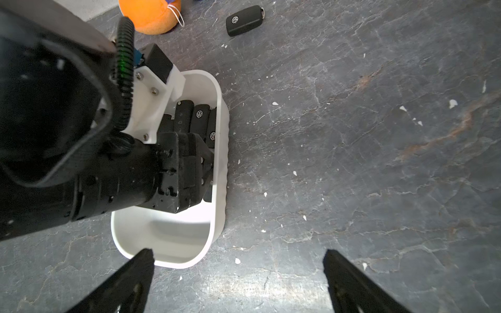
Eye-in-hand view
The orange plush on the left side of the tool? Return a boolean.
true
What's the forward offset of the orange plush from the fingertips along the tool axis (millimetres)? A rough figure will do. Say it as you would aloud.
three hundred twenty millimetres
